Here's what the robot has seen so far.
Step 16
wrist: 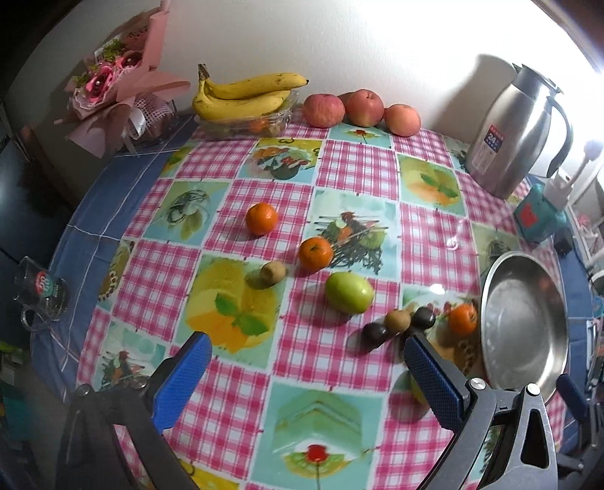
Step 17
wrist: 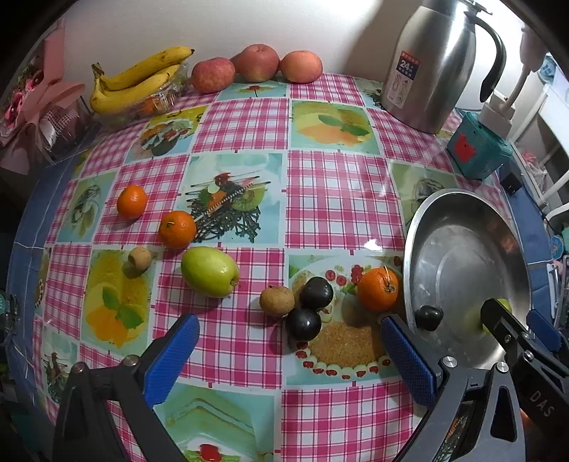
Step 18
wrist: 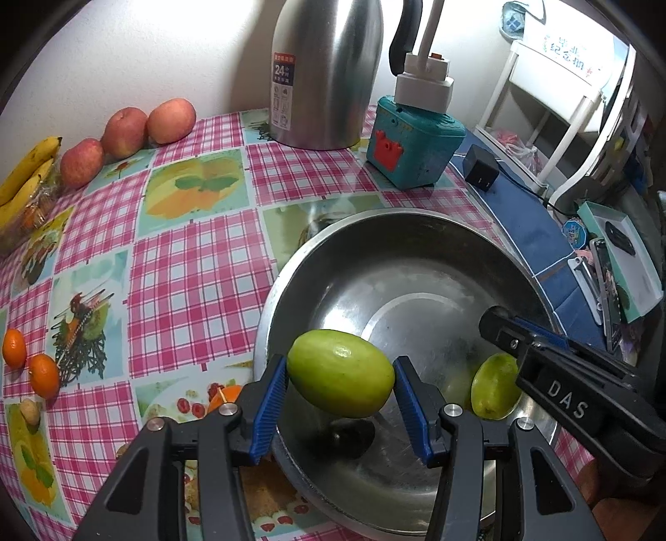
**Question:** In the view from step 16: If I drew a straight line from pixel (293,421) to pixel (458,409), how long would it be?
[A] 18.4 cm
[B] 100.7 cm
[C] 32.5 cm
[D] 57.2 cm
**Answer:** [A] 18.4 cm

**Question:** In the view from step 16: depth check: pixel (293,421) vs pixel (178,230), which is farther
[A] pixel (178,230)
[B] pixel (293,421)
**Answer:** [A] pixel (178,230)

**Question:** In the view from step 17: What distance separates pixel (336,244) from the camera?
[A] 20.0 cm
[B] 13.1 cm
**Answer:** [A] 20.0 cm

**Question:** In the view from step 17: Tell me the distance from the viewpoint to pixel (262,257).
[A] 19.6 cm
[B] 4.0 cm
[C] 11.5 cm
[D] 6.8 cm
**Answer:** [A] 19.6 cm

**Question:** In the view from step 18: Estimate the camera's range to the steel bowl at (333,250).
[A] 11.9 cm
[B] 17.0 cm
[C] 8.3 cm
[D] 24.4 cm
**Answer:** [B] 17.0 cm

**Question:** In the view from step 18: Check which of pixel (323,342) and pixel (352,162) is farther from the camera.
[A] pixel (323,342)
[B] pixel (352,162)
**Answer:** [B] pixel (352,162)

